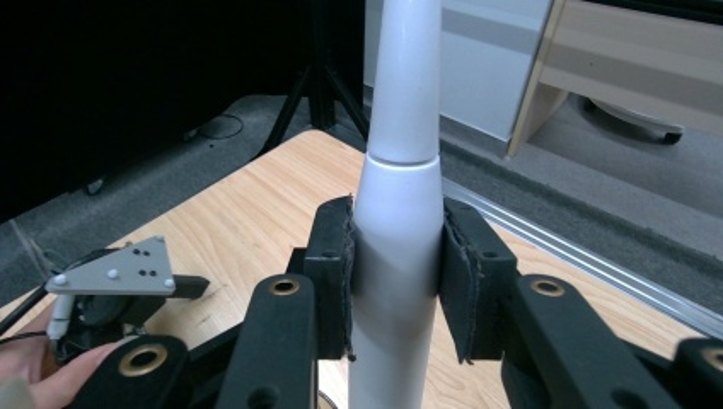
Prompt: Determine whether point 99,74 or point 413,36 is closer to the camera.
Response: Point 413,36

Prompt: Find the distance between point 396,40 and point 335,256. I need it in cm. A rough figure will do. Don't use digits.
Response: Four centimetres

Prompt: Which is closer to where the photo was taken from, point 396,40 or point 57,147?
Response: Point 396,40

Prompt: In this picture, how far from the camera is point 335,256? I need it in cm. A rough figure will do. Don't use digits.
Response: Seven centimetres

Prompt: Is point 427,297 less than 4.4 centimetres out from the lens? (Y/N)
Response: N

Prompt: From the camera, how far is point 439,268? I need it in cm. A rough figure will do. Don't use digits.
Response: Nine centimetres

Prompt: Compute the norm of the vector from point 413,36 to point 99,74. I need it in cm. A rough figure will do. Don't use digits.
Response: One hundred forty-four centimetres

